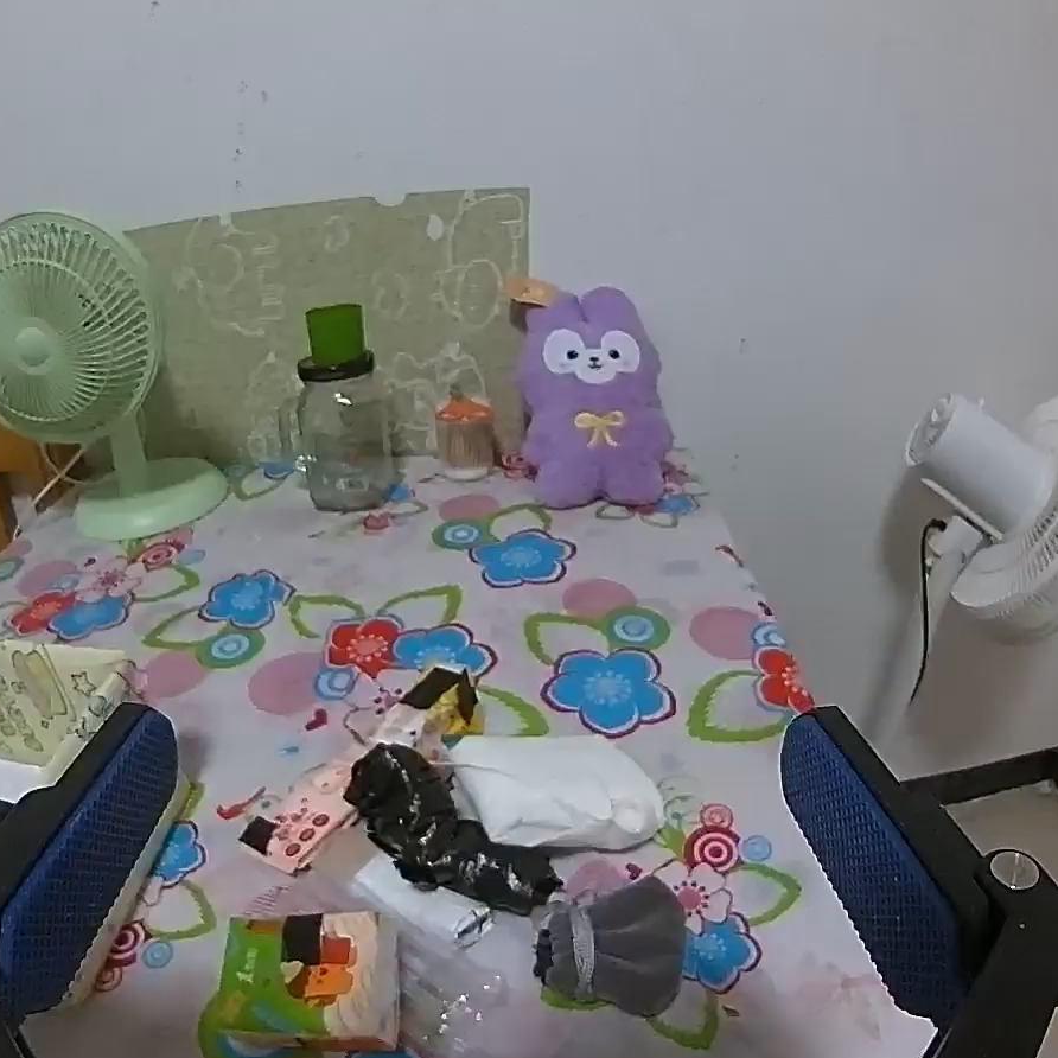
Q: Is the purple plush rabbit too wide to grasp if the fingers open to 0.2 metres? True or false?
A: False
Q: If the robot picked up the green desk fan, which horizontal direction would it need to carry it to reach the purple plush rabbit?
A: Right
